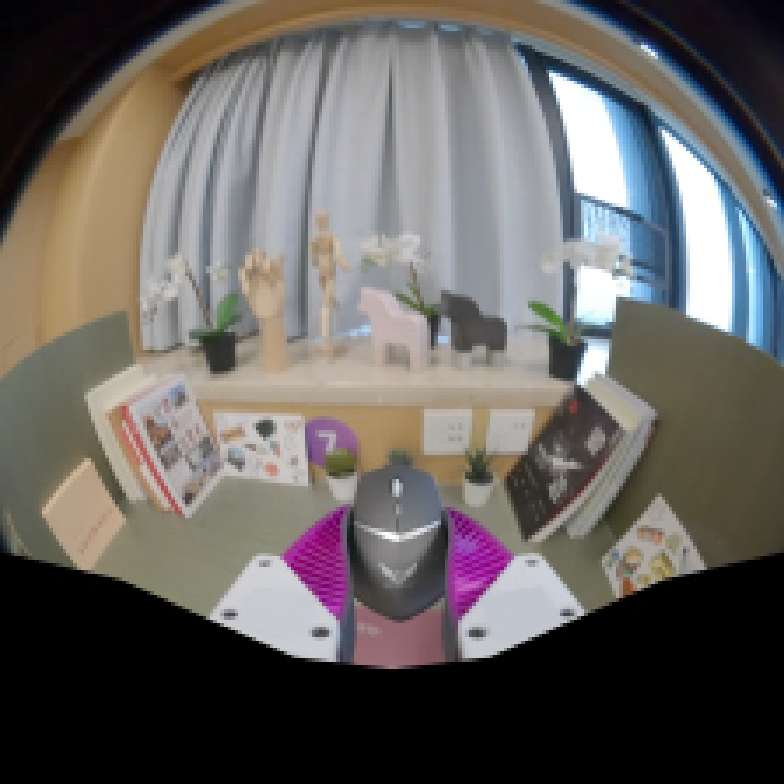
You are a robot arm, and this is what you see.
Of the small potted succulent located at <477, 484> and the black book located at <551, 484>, the black book is taller.
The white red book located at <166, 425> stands 233 mm high.
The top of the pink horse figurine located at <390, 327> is 350 mm above the tabletop.
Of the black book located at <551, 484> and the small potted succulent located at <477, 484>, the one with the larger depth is the small potted succulent.
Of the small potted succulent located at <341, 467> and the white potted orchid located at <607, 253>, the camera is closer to the white potted orchid.
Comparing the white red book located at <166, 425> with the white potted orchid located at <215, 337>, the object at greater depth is the white potted orchid.
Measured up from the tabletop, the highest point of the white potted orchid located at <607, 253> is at 480 mm.
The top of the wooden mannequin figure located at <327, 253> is 528 mm above the tabletop.
